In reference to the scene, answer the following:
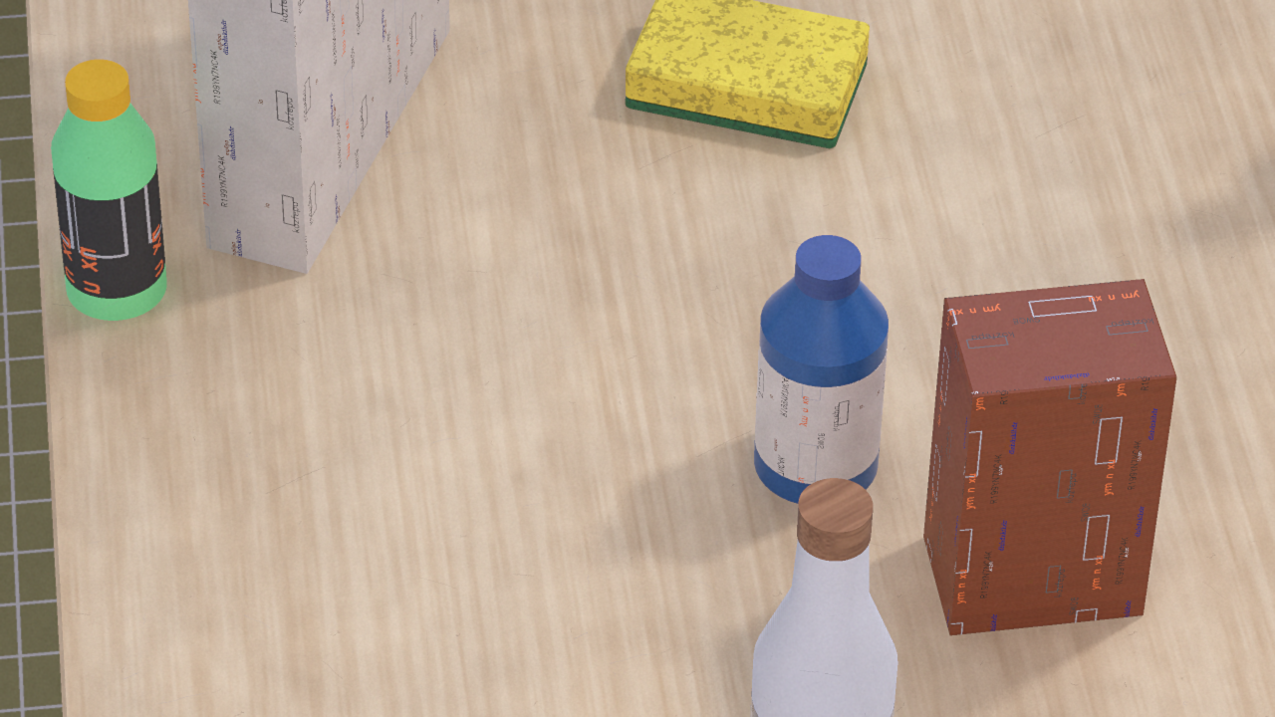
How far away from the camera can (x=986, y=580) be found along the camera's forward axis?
2.009 metres

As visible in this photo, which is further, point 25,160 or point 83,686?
point 25,160

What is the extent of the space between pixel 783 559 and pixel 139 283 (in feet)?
1.149

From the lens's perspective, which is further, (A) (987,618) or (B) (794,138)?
(B) (794,138)

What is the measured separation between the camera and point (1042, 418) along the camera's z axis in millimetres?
1939

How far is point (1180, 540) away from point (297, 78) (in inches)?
18.56

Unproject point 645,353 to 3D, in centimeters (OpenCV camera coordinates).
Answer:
(0.4, -0.3, 216.2)

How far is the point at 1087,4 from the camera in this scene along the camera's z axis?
2.353 m

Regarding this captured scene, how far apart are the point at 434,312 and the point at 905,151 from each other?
266mm

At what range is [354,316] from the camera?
7.143ft

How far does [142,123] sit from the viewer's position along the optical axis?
211.8 centimetres

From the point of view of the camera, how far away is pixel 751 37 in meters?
2.287

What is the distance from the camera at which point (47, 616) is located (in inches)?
125.56

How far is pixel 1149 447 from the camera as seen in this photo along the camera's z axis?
1.963 meters

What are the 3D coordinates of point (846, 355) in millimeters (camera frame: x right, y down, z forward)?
(95, -2, 2025)

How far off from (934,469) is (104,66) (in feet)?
1.441

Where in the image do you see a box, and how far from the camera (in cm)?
[1047,455], 195.6 cm

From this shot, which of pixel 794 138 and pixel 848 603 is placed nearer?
pixel 848 603
